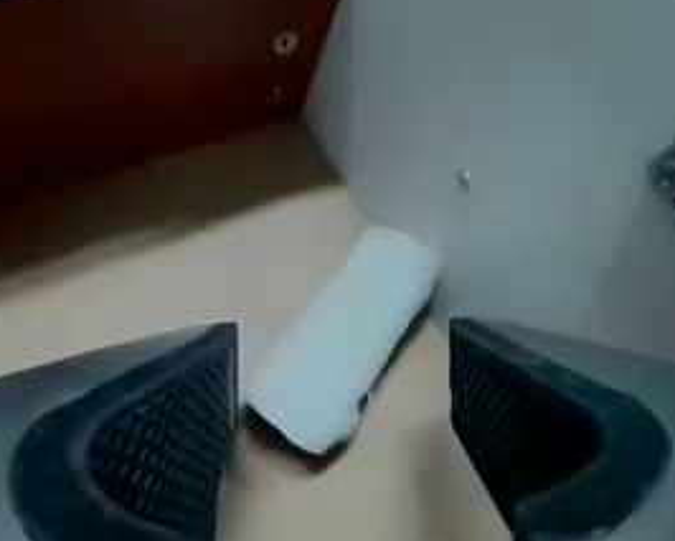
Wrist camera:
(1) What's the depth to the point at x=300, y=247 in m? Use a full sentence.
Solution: As far as I can tell, the point at x=300, y=247 is 0.182 metres from the camera.
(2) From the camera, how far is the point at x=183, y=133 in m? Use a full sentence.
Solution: In camera coordinates, the point at x=183, y=133 has a depth of 0.168 metres.
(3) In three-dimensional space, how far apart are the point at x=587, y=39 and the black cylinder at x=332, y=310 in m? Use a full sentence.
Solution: I can't tell, because I don't see any black cylinder.
